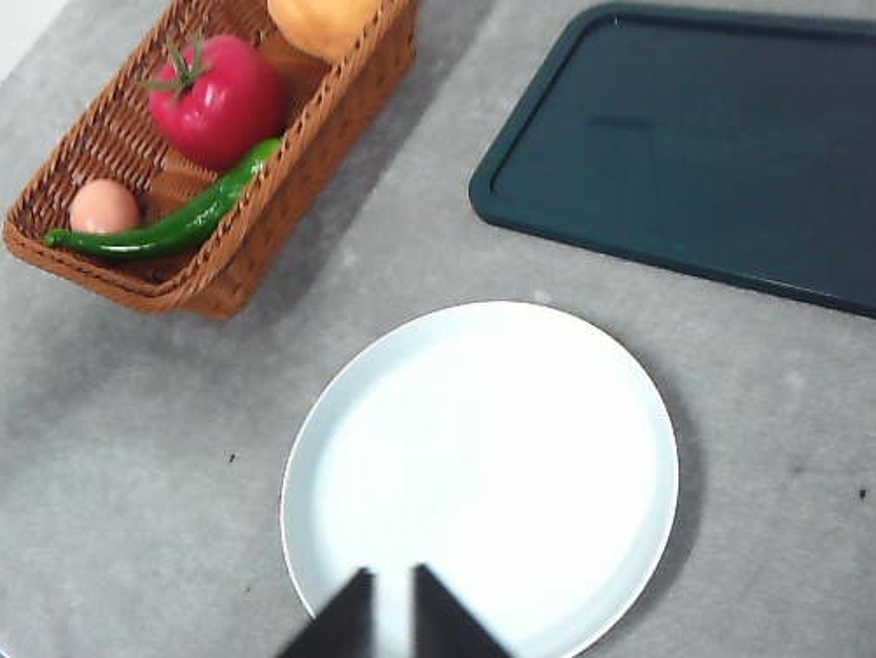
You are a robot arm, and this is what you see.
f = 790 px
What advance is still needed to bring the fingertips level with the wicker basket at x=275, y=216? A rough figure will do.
0.38 m
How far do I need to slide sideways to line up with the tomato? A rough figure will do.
0.10 m to the left
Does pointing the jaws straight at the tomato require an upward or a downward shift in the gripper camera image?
Up
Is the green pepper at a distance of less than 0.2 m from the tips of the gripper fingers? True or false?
False
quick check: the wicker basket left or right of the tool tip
Left
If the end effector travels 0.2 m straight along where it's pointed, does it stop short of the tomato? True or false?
True
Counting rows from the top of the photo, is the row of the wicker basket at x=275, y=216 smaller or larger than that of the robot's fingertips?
Smaller
